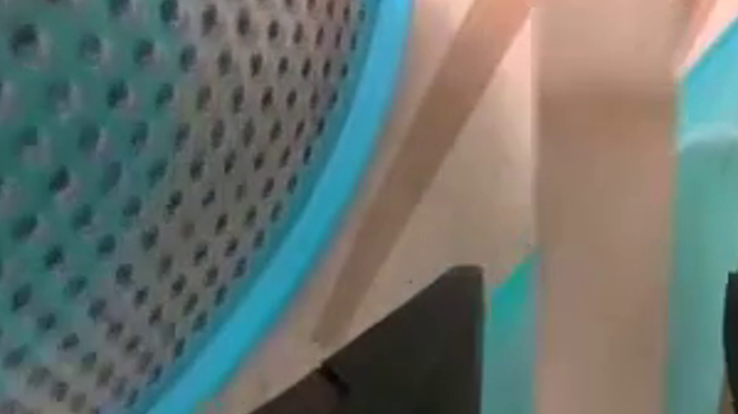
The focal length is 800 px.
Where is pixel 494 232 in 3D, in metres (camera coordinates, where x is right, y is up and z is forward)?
(0.033, -0.007, 0.207)

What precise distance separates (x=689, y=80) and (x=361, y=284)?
0.340 ft

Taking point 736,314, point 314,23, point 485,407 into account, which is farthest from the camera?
point 485,407

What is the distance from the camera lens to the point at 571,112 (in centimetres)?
13.4

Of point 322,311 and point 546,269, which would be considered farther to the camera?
point 322,311

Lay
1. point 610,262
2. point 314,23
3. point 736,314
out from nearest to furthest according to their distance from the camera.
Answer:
point 736,314 < point 610,262 < point 314,23

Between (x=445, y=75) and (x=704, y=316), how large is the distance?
94mm

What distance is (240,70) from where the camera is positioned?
142 mm

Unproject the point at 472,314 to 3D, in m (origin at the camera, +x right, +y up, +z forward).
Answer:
(0.012, -0.012, 0.092)

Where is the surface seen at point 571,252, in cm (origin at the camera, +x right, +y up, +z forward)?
(3.5, -0.8, 13.7)

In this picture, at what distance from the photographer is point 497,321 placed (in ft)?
0.67

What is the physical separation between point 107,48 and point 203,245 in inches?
2.30

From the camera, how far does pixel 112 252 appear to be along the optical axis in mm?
140

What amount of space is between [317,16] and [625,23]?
61 mm

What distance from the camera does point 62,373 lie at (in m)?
0.15

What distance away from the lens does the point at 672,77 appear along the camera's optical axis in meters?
0.13

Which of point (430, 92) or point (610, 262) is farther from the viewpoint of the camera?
point (430, 92)

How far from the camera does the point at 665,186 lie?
132 millimetres

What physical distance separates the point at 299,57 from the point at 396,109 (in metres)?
0.06

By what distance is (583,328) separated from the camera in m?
0.14

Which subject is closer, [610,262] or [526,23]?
[610,262]

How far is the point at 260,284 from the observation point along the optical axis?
0.19 meters

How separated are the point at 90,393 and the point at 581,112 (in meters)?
0.10
